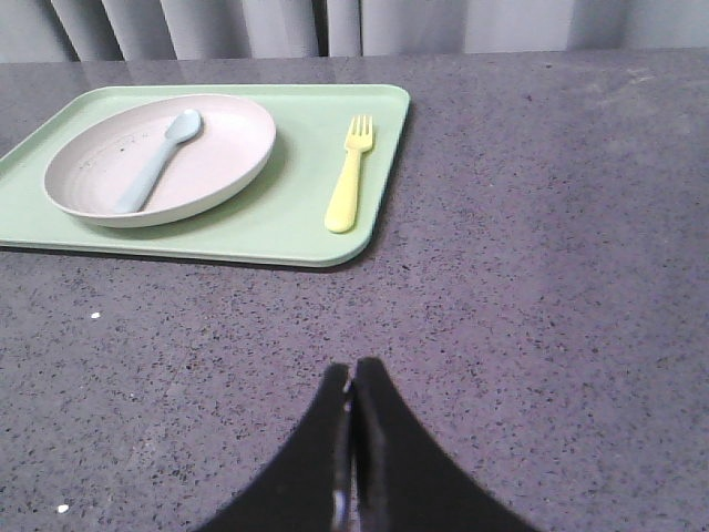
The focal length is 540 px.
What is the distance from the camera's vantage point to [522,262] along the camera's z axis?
36.0cm

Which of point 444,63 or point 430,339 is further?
point 444,63

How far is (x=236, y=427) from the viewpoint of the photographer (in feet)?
0.96

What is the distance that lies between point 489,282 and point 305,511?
0.30m

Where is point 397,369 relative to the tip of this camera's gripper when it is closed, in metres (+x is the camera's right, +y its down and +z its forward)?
(0.023, 0.034, 0.191)

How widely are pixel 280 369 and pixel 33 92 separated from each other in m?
0.56

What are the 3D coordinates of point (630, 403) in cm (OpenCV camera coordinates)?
(14.0, 7.6, 27.6)

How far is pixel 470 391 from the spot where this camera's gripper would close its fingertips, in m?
0.19

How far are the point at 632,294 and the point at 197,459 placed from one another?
264 millimetres

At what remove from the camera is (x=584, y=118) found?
0.49m

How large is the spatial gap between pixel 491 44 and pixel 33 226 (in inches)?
19.85

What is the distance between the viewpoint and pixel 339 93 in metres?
0.57

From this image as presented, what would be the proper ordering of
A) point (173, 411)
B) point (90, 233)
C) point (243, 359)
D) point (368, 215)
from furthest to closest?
point (90, 233)
point (368, 215)
point (243, 359)
point (173, 411)

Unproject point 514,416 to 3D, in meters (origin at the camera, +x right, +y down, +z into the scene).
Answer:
(0.083, 0.083, 0.278)

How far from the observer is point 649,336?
0.30m

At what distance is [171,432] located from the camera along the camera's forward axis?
0.29 meters

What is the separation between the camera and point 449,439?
273 mm

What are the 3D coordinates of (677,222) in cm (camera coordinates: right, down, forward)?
(22.1, -2.1, 37.3)

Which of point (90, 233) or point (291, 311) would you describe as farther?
point (90, 233)

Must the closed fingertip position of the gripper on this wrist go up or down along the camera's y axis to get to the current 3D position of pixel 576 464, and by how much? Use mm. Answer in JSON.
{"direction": "down", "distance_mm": 67}

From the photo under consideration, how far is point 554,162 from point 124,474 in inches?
14.65

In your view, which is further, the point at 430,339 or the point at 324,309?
the point at 324,309

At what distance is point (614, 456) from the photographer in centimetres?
25.8

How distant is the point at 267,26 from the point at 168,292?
417 millimetres

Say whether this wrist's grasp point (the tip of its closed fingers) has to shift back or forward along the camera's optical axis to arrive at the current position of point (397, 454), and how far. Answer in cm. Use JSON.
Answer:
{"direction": "back", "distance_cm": 3.9}

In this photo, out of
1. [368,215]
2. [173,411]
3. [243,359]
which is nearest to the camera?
[173,411]

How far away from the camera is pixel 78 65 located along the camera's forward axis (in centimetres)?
71.9
